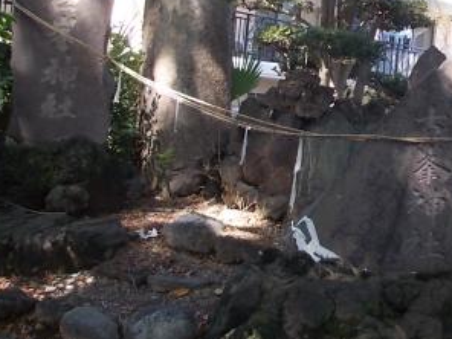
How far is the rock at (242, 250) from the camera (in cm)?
471.9
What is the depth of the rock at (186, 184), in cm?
639.5
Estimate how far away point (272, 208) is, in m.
5.727
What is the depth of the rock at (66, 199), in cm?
528.5
